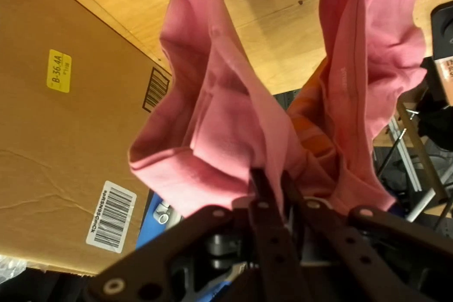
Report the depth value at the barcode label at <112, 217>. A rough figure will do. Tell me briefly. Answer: From where the picture was taken, the barcode label at <112, 217> is about 38 cm away.
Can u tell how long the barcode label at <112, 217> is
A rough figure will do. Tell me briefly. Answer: The longest visible dimension of the barcode label at <112, 217> is 8 cm.
